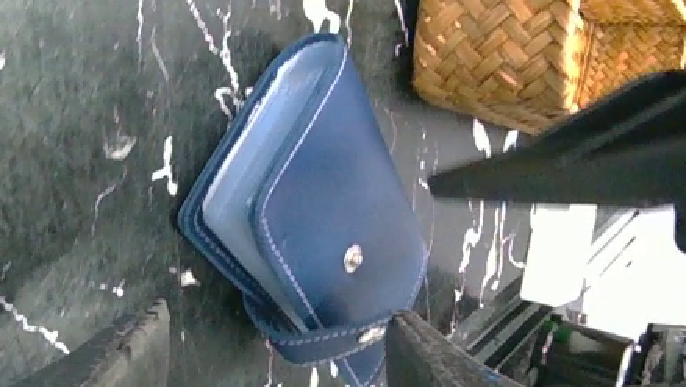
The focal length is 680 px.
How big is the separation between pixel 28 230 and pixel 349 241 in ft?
0.32

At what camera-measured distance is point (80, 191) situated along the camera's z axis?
160 mm

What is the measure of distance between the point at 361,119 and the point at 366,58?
55mm

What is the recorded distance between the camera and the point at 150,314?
0.13 meters

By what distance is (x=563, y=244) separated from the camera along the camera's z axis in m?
0.47

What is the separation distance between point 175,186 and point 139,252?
2.1 centimetres

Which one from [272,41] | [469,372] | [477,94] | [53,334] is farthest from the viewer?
[477,94]

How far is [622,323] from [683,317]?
6.1 cm

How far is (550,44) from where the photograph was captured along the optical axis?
24.9 cm

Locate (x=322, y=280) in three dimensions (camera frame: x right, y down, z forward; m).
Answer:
(-0.007, 0.026, 0.204)

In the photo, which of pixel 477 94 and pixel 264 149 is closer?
pixel 264 149

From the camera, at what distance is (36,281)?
6.01 inches

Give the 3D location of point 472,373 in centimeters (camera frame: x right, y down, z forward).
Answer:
(2.0, 2.8, 10.3)

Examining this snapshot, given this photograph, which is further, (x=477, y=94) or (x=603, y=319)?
(x=603, y=319)

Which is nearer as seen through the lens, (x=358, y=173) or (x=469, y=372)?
(x=469, y=372)

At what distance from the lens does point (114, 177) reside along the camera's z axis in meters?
0.17

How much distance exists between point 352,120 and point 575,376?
0.35m

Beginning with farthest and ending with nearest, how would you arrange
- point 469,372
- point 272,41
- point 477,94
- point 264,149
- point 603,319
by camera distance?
point 603,319 > point 477,94 > point 272,41 > point 264,149 > point 469,372

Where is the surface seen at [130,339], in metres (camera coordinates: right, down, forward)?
(-0.037, 0.025, 0.113)

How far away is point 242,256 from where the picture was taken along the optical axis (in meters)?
0.19

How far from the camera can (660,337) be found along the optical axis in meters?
0.46

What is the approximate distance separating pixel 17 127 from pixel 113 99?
26 millimetres

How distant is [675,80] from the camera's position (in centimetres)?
20.9
